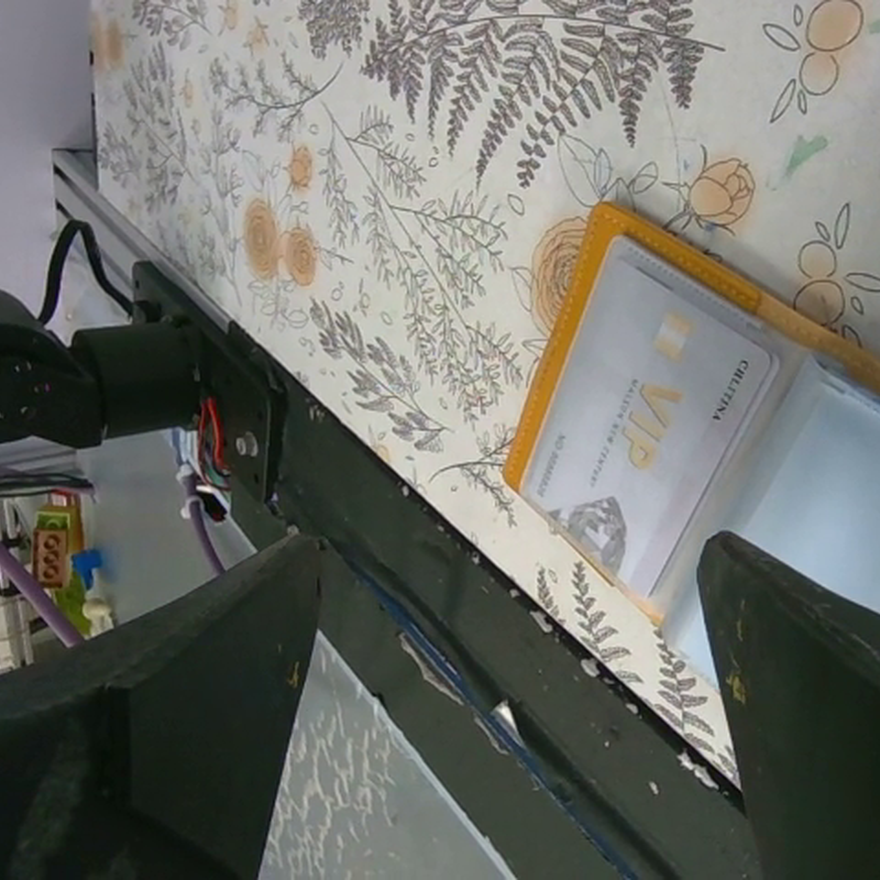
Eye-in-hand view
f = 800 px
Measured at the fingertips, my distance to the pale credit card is 3.3 inches.
